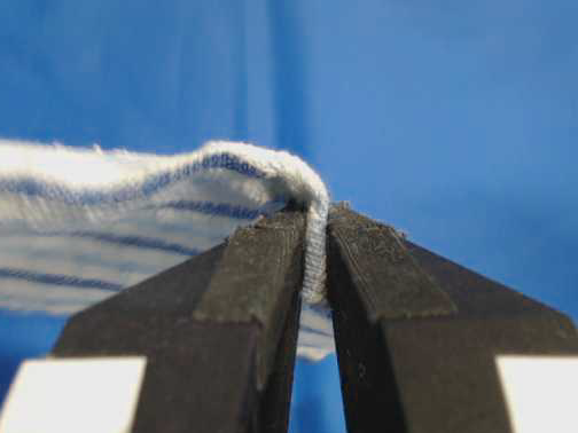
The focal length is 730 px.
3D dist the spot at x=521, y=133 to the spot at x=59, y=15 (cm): 22.9
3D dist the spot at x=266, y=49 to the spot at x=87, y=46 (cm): 8.4
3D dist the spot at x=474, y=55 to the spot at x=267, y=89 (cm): 10.8
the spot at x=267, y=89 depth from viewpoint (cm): 34.5
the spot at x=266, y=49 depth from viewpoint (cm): 35.2
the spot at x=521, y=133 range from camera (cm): 35.4
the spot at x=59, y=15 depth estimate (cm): 34.4
